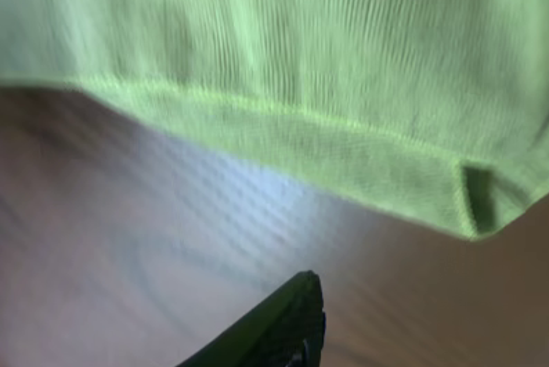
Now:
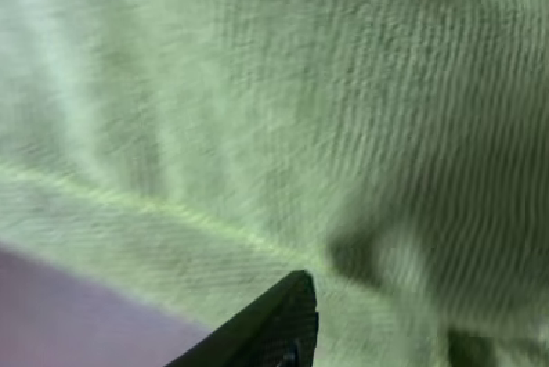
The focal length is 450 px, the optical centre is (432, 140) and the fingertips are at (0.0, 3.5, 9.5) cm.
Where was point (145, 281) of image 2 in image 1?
[284, 157]
